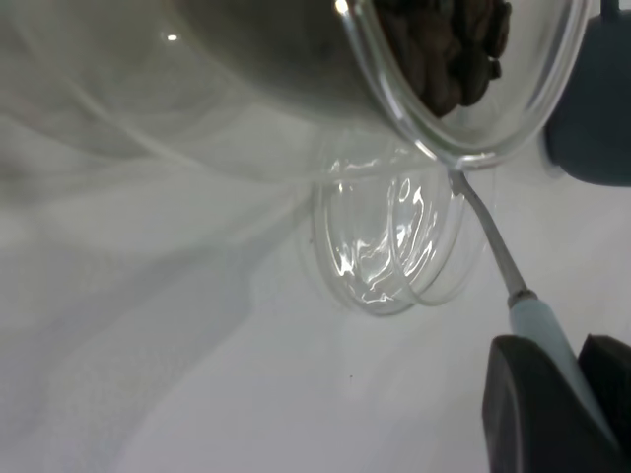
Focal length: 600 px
Which has the larger depth value, pixel (399, 419) or pixel (499, 453)?
pixel (399, 419)
What distance is pixel (67, 276) from the camera at? Report lengths in millimeters.
134mm
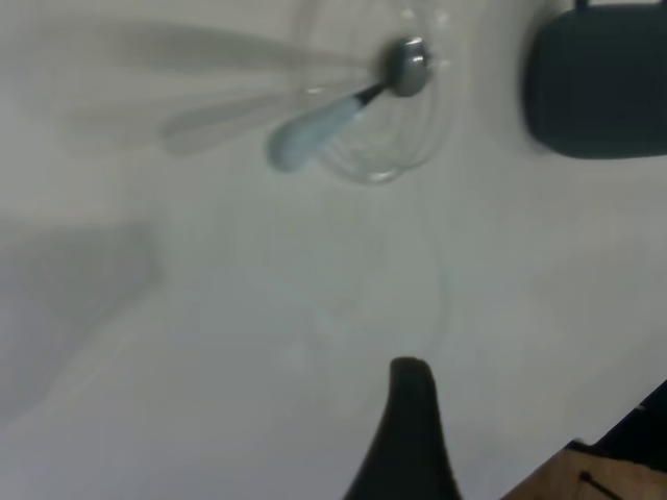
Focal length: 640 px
Which has the larger depth value, pixel (283, 24) or pixel (485, 447)?
pixel (485, 447)
What distance is pixel (42, 279) from the camera at? Report lengths in millimeters.
192mm
